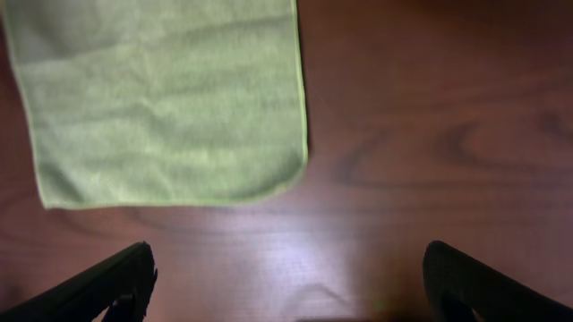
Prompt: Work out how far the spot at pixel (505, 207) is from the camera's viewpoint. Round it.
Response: The depth is 25 cm.

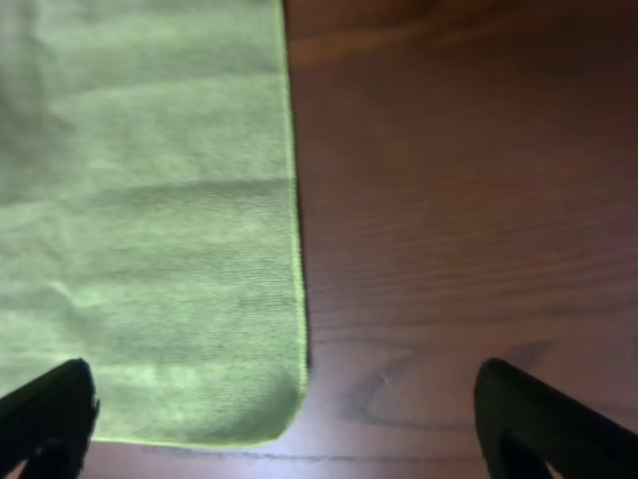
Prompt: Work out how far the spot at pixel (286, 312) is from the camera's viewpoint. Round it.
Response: The depth is 27 cm.

